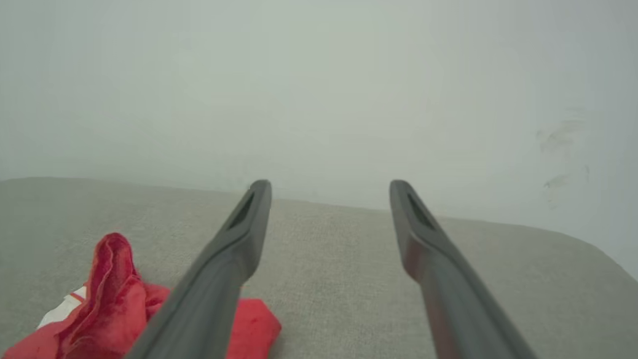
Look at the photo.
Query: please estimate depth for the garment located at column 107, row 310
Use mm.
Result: 212 millimetres.
